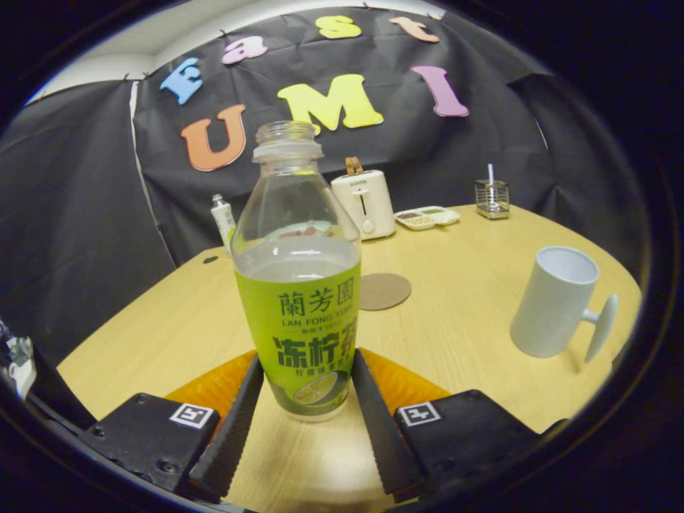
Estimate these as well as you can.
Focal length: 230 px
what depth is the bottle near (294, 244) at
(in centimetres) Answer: 8.9 cm, roughly.
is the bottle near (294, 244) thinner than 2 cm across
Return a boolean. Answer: false
